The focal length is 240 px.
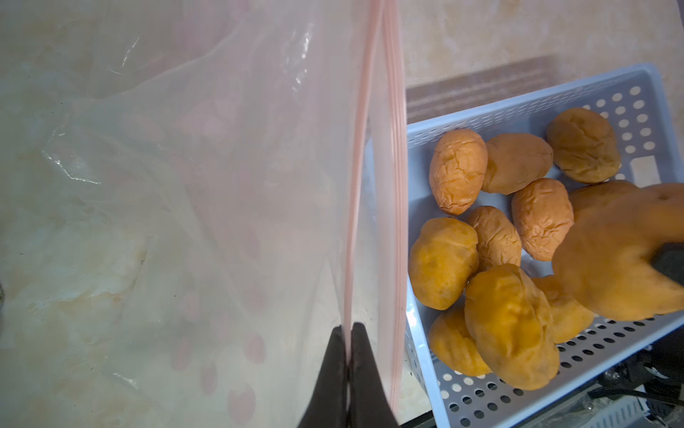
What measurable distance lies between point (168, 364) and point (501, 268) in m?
0.32

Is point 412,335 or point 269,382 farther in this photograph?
point 269,382

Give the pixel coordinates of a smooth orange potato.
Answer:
(622,259)

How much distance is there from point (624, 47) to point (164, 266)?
2.209ft

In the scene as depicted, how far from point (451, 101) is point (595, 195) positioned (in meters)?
0.19

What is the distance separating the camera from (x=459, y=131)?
23.1cm

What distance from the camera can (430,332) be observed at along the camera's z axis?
0.26 meters

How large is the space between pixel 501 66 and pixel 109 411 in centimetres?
55.6

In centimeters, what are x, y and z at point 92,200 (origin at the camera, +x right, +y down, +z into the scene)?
(-23.4, -0.5, 22.1)

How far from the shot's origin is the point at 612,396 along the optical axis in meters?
0.32

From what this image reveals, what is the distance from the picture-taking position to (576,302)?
0.25 metres

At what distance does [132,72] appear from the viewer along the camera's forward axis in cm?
23.0

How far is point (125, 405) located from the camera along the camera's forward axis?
8.69 inches

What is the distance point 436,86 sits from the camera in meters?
0.30

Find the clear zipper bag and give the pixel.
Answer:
(222,167)

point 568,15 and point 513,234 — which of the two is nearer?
point 513,234

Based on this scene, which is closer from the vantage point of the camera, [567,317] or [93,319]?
[93,319]

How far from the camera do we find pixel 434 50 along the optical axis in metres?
0.30

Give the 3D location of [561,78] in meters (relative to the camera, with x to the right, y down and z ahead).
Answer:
(0.305, -0.168, 0.335)
